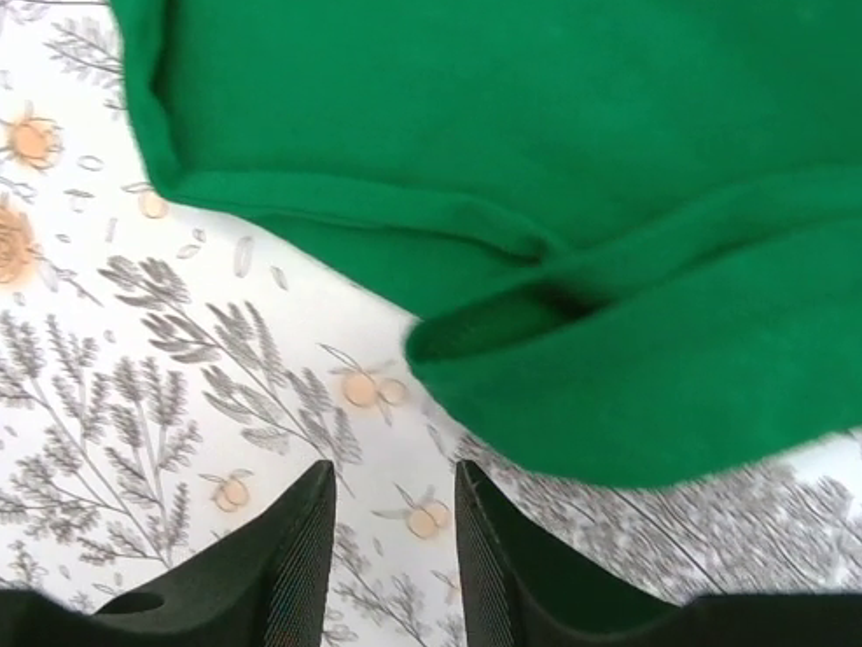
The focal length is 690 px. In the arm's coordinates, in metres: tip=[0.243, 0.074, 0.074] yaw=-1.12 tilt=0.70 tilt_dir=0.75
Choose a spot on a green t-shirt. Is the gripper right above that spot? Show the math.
Green t-shirt: at (653, 191)
Going straight down, the gripper lands at: (446, 406)
Error right in the picture: about 0.055 m
Error up in the picture: about 0.063 m
Picture right, in the arm's axes = (cos(yaw), sin(yaw)) = (cos(-1.12), sin(-1.12)) = (0.436, -0.900)
Picture up, in the arm's axes = (-sin(yaw), cos(yaw)) = (0.900, 0.436)
Move = error right * picture right + error up * picture up = 0.055 * (0.436, -0.900) + 0.063 * (0.900, 0.436) = (0.081, -0.022) m
Goal = tip + move = (0.243, 0.074) + (0.081, -0.022) = (0.324, 0.052) m
Length of the move = sqrt(0.081^2 + (-0.022)^2) = 0.084 m
Lined up (within 0.02 m)? 0.084 >= 0.02, so no
